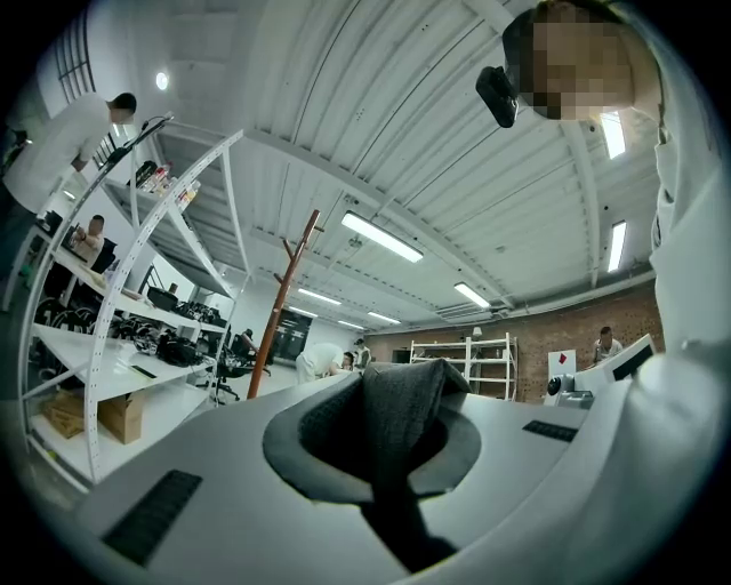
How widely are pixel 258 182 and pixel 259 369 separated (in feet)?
8.15

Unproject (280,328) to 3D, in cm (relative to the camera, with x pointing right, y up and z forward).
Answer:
(-277.7, -123.2, 527.3)

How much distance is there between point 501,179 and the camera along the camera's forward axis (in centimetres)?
133.3

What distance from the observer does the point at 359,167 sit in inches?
63.99

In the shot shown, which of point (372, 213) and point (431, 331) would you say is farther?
point (431, 331)

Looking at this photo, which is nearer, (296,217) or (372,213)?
(372,213)

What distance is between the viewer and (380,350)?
5.45m

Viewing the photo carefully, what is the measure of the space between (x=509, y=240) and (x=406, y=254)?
158.0cm

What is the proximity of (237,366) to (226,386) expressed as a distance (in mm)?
462

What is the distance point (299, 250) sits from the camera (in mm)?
689

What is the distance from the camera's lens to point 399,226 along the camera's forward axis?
2320 mm

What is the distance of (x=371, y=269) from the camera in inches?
138.79

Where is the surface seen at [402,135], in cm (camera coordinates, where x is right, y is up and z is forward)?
(34.2, 141.9, 123.6)

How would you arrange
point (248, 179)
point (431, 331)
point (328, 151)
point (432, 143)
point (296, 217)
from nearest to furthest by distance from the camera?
point (432, 143) → point (328, 151) → point (248, 179) → point (296, 217) → point (431, 331)

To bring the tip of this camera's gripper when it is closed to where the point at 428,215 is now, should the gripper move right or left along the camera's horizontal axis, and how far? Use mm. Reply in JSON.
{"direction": "right", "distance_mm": 807}

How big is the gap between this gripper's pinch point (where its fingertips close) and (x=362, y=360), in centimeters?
413.1

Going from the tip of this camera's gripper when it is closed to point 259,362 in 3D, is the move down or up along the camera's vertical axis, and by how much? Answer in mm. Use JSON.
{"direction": "down", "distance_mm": 197}

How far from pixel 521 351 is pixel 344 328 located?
16.567 ft

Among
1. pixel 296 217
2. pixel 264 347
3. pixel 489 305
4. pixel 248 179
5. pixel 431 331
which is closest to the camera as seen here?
pixel 264 347

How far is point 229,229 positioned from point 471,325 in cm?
529.2

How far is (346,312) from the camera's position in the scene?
214.17 inches

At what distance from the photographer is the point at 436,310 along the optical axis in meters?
4.57

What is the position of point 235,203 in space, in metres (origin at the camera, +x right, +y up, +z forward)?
(-2.159, 1.461, 2.311)

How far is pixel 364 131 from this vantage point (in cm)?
126.5

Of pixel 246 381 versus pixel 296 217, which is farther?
pixel 246 381

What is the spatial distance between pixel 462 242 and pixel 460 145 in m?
1.42

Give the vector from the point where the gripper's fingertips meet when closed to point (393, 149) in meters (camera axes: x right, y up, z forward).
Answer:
(0.267, 1.427, 1.270)
